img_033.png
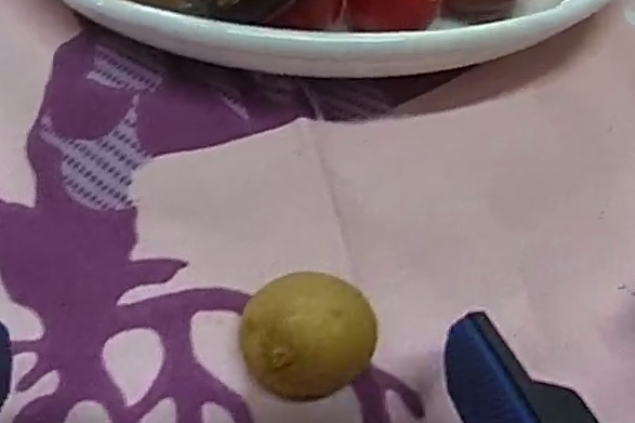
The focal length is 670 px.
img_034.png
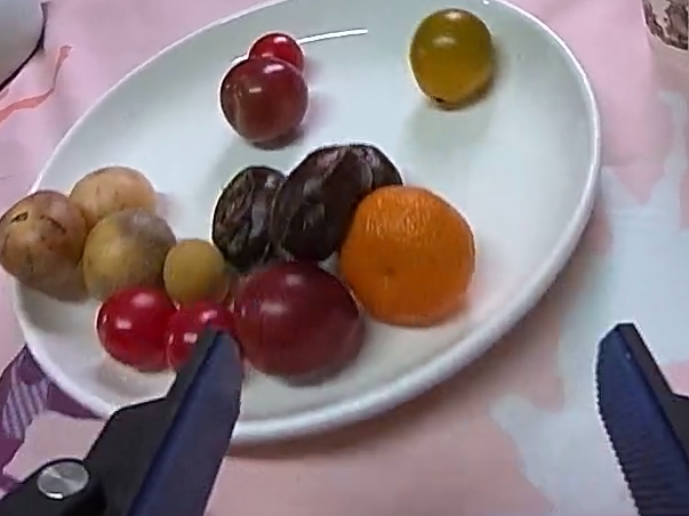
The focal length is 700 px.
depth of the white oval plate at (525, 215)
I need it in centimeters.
26.0 centimeters.

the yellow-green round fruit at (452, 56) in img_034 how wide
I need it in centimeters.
3.8 centimeters.

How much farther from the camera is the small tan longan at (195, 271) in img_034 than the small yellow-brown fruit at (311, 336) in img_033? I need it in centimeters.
12.6 centimeters.

